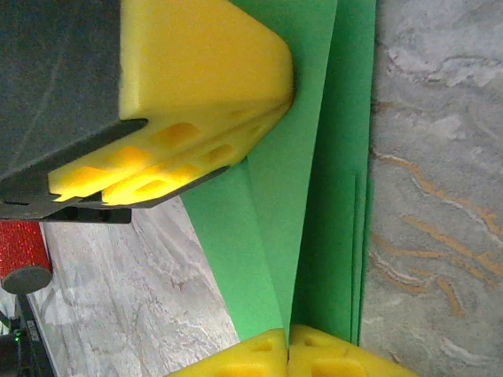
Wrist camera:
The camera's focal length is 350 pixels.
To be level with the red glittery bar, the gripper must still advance 21.2 cm.
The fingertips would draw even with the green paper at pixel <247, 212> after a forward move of 3.2 cm.
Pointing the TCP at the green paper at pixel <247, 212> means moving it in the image up.
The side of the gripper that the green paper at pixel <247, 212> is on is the left.
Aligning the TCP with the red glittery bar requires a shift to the left.
